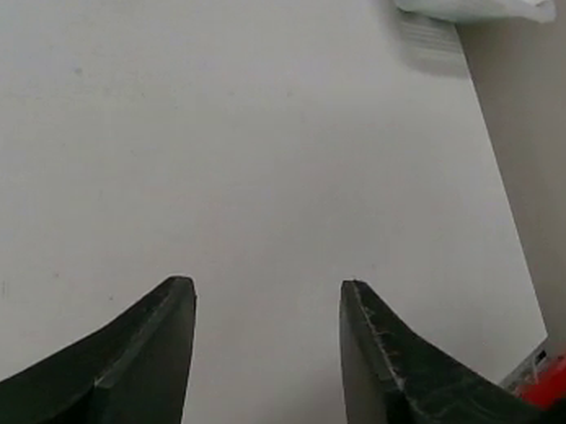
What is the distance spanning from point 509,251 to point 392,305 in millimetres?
297

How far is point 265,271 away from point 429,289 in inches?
8.59

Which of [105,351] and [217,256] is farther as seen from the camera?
[217,256]

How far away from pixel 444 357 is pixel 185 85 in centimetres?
32.3

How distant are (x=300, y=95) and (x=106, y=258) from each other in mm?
226

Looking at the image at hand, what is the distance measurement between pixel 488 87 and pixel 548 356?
35.6 cm

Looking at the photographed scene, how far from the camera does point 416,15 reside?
0.705m

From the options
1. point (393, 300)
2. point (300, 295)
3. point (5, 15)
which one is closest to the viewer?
point (5, 15)

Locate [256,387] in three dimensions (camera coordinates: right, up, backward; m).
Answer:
(-0.015, -0.103, -0.374)

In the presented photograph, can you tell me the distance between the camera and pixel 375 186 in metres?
0.540

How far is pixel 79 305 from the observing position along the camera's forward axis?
298 mm

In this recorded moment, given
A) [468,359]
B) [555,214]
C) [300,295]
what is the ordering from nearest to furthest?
[300,295] < [468,359] < [555,214]

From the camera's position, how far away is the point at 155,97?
1.213ft

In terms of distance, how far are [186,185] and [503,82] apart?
0.587m

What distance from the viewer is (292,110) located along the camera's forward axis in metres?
0.473

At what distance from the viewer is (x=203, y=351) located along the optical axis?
13.78 inches

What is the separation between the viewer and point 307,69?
0.503 meters

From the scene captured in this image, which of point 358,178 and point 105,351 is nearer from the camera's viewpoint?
point 105,351

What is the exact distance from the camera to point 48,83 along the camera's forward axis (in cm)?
31.6

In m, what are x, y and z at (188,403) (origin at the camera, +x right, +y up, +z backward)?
(-0.049, -0.100, -0.333)

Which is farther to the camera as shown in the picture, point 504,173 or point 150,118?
point 504,173

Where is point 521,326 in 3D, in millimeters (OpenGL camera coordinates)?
(270, -130, -720)

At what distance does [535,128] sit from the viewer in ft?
2.630
